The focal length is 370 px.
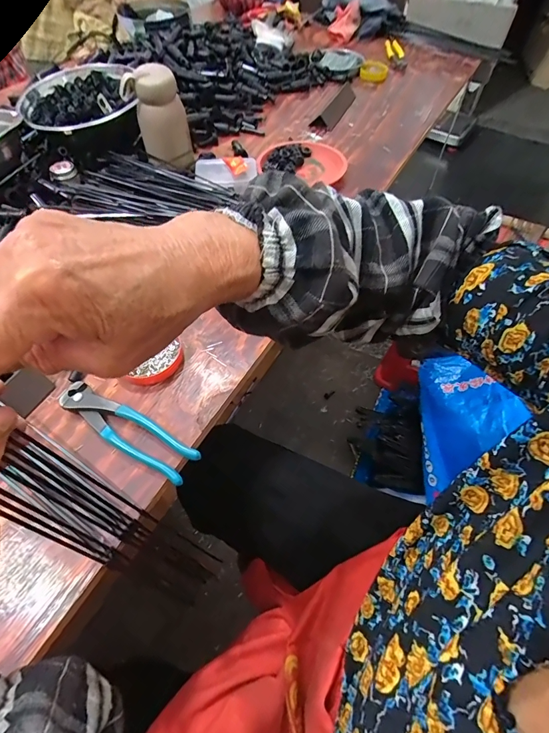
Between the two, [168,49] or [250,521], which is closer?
[250,521]

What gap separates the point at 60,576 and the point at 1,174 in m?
0.622

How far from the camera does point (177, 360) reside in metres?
0.440

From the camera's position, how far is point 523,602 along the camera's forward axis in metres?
0.177

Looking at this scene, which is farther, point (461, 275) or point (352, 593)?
point (352, 593)

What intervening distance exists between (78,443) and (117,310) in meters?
0.290

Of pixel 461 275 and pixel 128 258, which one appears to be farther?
pixel 461 275

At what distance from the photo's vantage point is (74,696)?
189 millimetres

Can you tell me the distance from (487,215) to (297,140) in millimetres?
584

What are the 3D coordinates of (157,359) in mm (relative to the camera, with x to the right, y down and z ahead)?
(-138, -8, 439)

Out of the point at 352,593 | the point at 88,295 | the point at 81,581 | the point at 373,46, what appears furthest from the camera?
the point at 373,46

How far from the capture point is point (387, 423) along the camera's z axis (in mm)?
1121

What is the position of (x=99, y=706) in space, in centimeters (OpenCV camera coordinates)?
(-9.3, 18.0, 19.7)

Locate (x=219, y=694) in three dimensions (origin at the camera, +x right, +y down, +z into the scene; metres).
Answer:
(-0.067, 0.395, 0.448)

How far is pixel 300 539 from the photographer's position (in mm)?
503

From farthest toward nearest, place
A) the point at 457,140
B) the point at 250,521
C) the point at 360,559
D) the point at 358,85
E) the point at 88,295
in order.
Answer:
the point at 457,140, the point at 358,85, the point at 250,521, the point at 360,559, the point at 88,295

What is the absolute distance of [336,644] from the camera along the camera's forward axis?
1.140 feet

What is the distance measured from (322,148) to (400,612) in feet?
2.380

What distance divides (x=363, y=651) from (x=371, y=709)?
92mm

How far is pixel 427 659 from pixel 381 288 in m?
0.221

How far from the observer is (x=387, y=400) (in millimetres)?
1240

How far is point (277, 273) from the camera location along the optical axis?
0.204m

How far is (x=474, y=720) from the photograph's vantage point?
0.168m
